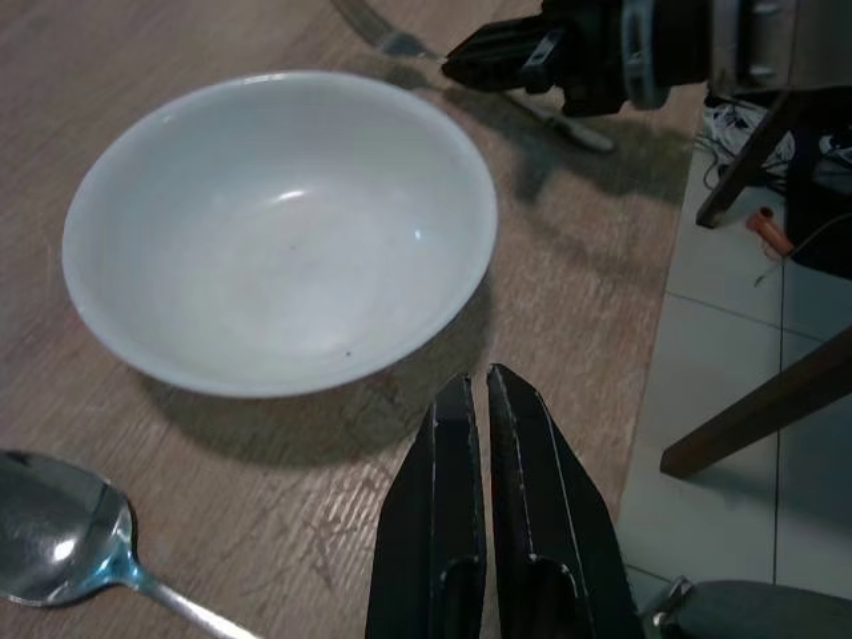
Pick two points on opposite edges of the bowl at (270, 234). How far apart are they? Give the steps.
Actual size: about 15.2 cm
Endpoints: (64, 234), (494, 234)
Size in the image = 494 - 64 = 430 px
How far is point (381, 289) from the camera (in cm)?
22.5
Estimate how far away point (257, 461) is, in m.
0.190
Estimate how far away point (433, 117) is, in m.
0.230
